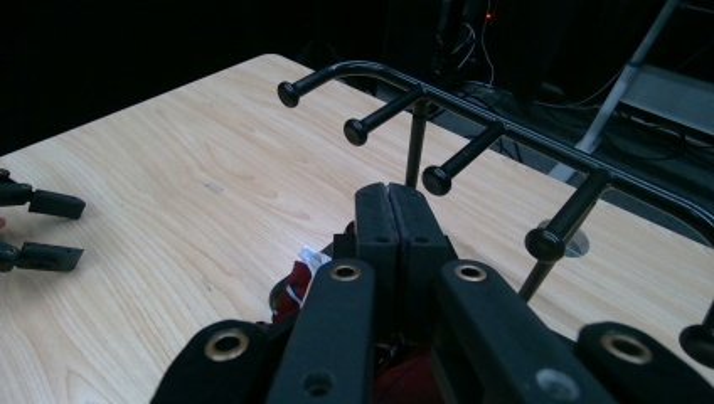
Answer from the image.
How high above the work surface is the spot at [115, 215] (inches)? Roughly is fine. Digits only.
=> 0
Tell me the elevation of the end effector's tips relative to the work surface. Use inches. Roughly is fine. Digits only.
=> 8
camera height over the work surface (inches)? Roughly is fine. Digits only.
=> 11
